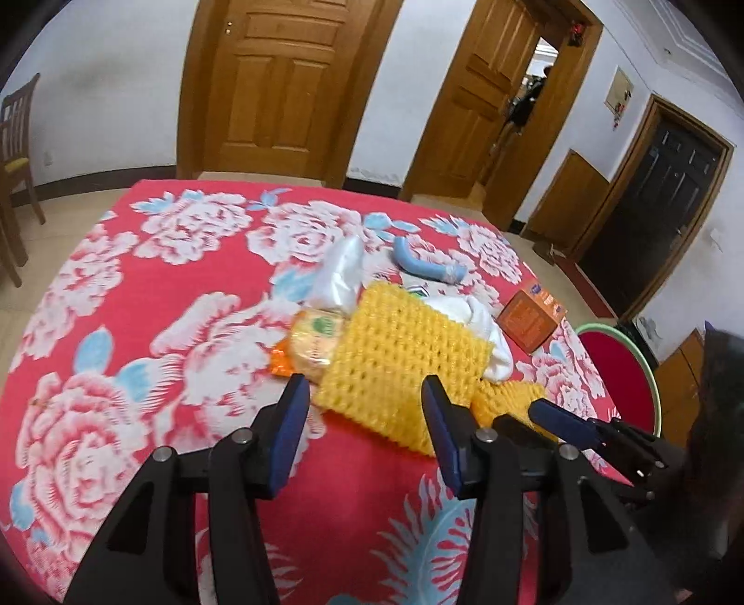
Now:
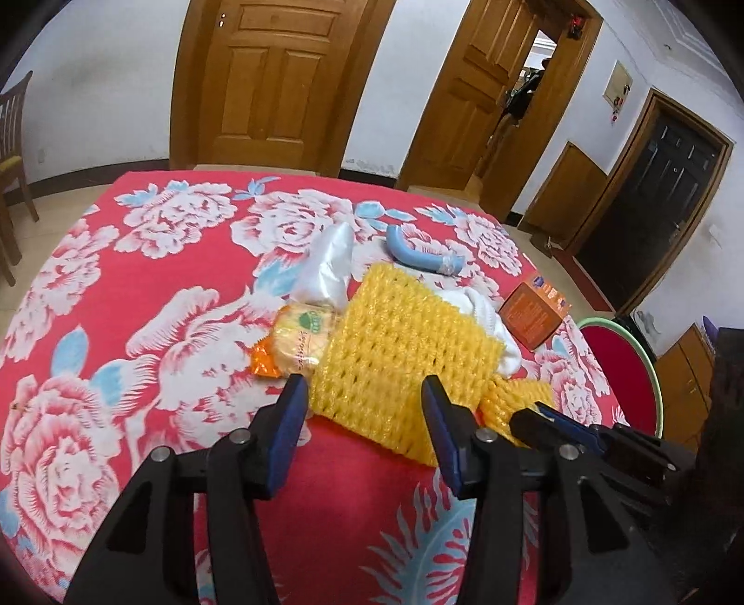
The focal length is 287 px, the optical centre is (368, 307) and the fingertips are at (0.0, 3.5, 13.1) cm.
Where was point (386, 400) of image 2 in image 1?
[391, 395]
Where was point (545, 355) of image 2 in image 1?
[542, 359]
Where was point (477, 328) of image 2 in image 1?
[466, 332]
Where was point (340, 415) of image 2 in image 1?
[351, 408]
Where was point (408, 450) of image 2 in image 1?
[413, 442]
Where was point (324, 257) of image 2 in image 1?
[337, 268]
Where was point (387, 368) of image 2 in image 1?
[389, 366]
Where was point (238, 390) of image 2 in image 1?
[259, 385]
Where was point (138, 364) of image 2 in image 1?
[164, 362]
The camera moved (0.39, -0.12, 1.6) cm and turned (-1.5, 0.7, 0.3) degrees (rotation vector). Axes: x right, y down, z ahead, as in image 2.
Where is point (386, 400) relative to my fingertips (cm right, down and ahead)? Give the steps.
Match in image 1: (391, 395)
Lens distortion: too large to triangulate
Estimated depth ≈ 12.2 cm
Right of the camera ≈ 0.8 cm
Down from the camera ≈ 4.1 cm
From the fingertips = (right, down, depth) − fingertips = (0.8, 4.1, 12.2) − (0.0, 3.5, 13.1) = (0.8, 0.6, -0.9) cm
Between the fingers? yes
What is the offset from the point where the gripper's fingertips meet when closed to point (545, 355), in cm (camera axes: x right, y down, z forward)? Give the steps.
Match in image 1: (542, 359)
Lens distortion: too large to triangulate
Estimated depth ≈ 21.8 cm
Right of the camera ≈ 15.8 cm
Down from the camera ≈ 4.3 cm
From the fingertips = (right, down, depth) − fingertips = (15.8, 4.3, 21.8) − (0.0, 3.5, 13.1) = (15.8, 0.8, 8.7) cm
Between the fingers? no
